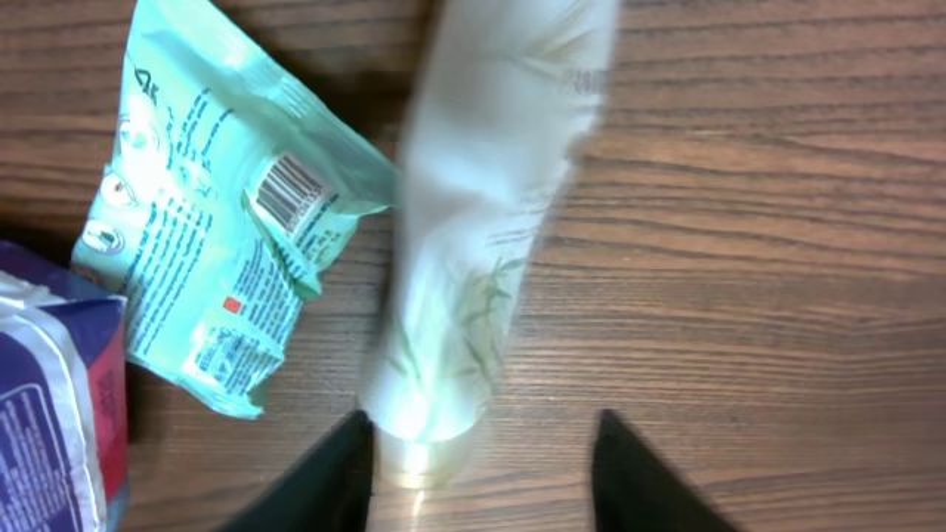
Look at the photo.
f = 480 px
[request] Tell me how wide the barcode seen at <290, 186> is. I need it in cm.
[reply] Approx. 1.4 centimeters.
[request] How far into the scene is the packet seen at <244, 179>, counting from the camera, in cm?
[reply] Approx. 12.9 centimeters.
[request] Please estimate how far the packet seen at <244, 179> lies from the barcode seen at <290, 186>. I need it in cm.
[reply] Approx. 1.3 centimeters.
